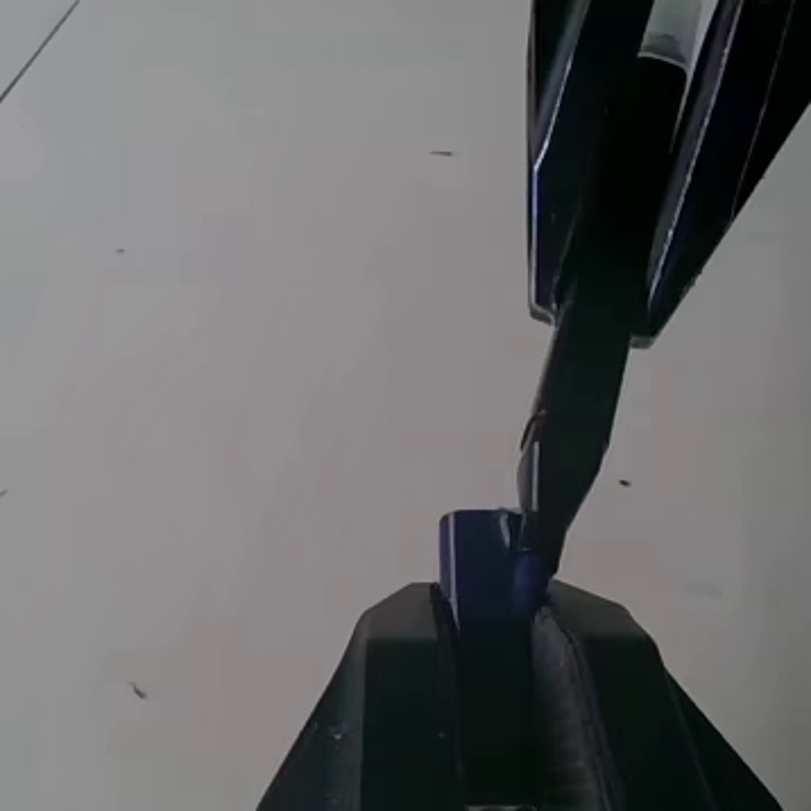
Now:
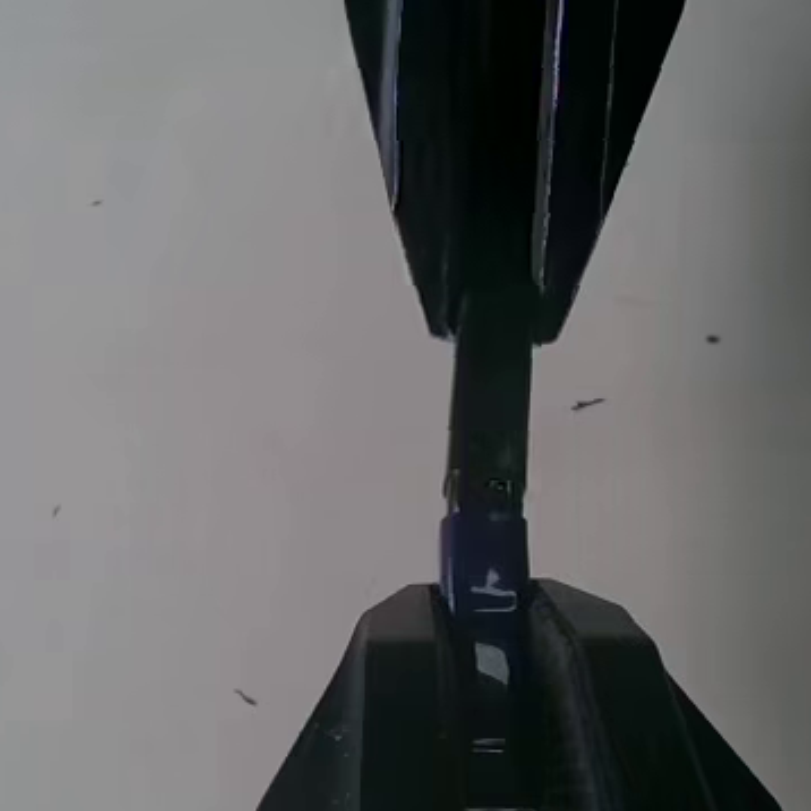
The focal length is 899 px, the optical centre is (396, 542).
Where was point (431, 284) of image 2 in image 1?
moved
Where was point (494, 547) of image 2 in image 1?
moved
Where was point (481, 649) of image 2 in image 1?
moved
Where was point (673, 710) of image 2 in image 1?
on the gripper
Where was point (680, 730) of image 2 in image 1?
on the gripper
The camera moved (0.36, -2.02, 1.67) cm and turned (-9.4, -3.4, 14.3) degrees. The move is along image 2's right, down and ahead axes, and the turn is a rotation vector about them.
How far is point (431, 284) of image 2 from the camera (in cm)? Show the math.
Same point in image 1: it moved, so can't triangulate
Depth ≈ 9.5 cm
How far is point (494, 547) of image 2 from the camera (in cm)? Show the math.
Same point in image 1: it moved, so can't triangulate
Depth ≈ 9.7 cm
